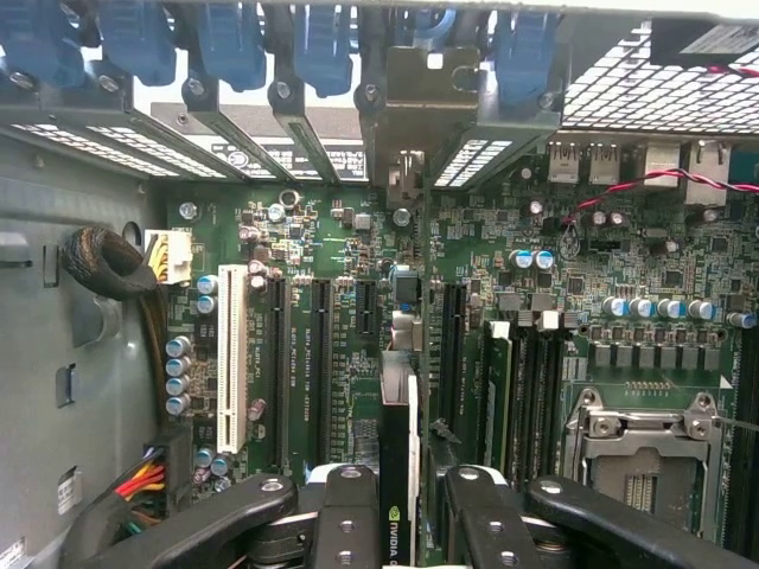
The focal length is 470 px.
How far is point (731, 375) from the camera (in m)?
0.222
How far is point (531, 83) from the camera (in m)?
0.100
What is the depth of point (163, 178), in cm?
20.9
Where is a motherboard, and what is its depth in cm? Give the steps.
Location: (571, 337)
Edge pixels: (172, 376), (742, 341)
Apparent size = √((742 − 172)² + (376 − 341)²) = 571 px
Real size ≈ 27.2 cm
Distance = focal length × real size ÷ apparent size = 470 × 27.2 ÷ 571 = 22.4 cm
